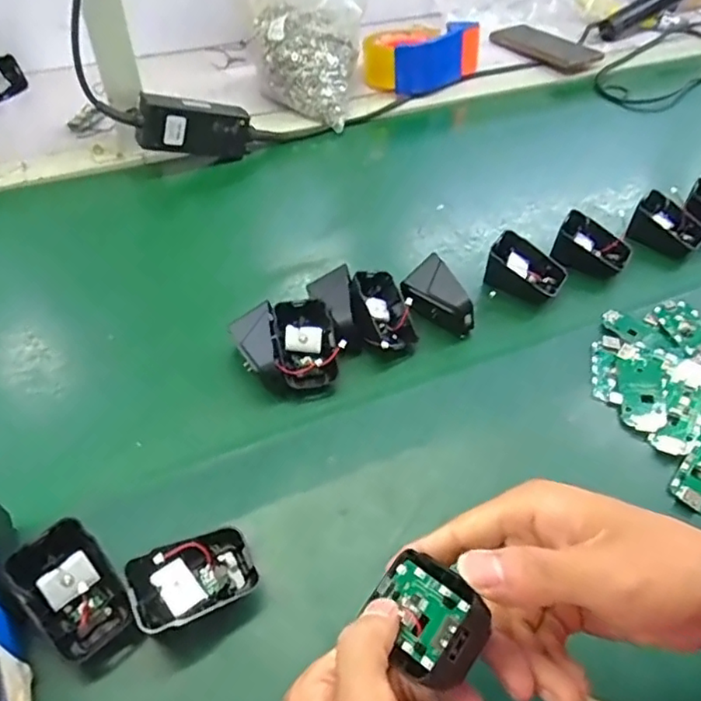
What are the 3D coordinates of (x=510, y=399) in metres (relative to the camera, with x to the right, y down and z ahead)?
(0.129, 0.039, 0.473)

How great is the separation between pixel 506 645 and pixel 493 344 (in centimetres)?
28.7

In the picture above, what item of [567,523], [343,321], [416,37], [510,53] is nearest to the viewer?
[567,523]

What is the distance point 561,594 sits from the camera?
22.7cm

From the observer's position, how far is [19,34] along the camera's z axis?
77.0 cm

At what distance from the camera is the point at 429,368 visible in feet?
1.608

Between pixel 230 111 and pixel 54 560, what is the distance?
1.609ft

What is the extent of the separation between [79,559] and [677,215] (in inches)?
23.70

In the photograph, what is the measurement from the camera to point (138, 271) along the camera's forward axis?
2.246 feet

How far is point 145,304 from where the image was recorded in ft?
2.286

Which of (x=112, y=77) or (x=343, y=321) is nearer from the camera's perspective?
(x=343, y=321)

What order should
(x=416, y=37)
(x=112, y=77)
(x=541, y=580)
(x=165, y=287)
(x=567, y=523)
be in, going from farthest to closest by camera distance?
(x=416, y=37) > (x=165, y=287) > (x=112, y=77) > (x=567, y=523) > (x=541, y=580)

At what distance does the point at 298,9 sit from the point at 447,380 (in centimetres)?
52.9

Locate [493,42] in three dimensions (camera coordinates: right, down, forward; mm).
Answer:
(224, -484, 925)

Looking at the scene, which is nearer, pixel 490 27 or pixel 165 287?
pixel 165 287

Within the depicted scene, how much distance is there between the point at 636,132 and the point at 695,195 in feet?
1.033

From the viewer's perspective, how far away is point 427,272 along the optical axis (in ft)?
1.644

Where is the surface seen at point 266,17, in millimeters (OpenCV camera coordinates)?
(-100, -401, 708)

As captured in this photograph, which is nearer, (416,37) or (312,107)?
(312,107)

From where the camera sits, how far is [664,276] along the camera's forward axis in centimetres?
56.3

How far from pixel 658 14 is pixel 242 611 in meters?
1.122

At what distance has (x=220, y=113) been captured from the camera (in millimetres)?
636

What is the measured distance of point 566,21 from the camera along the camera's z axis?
3.349 ft
